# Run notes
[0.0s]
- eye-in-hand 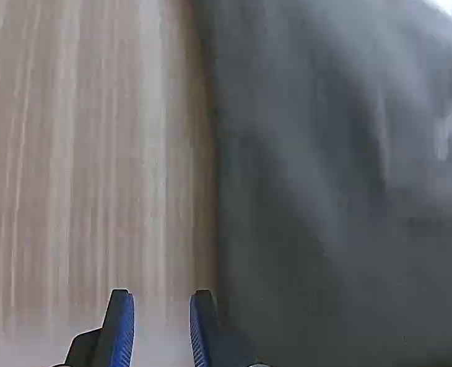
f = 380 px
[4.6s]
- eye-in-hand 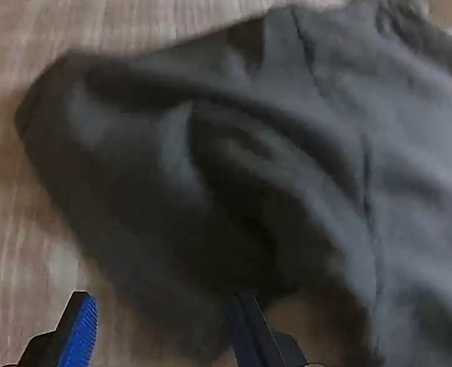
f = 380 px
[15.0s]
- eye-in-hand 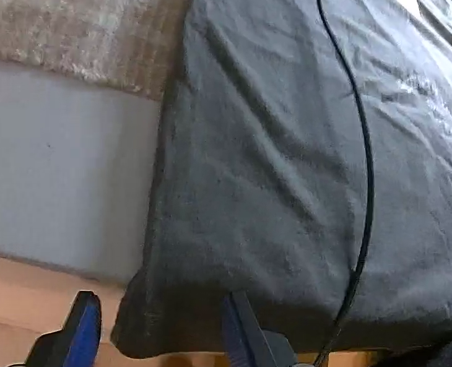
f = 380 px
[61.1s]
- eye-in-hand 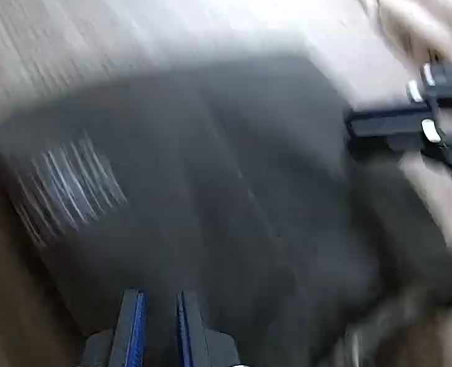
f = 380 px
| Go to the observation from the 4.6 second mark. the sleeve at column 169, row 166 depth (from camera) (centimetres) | 17.5 |
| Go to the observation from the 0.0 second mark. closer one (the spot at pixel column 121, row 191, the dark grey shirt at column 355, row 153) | spot at pixel column 121, row 191 |
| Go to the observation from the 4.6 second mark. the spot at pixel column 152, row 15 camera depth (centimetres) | 23.5 |
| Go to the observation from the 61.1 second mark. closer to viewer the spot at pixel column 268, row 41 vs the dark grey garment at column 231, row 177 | dark grey garment at column 231, row 177 |
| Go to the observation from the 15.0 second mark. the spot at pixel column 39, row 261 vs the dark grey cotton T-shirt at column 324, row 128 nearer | spot at pixel column 39, row 261 |
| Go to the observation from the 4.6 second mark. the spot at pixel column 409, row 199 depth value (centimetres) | 19.7 |
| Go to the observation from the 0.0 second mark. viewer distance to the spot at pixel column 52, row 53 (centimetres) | 17.2 |
